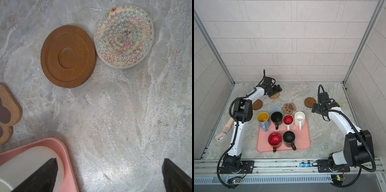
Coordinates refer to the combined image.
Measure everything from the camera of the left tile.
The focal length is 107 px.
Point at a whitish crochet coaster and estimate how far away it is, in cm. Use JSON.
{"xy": [123, 36], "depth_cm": 19.9}
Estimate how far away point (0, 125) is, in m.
0.228
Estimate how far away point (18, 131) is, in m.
0.229
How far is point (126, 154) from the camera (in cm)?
19.7
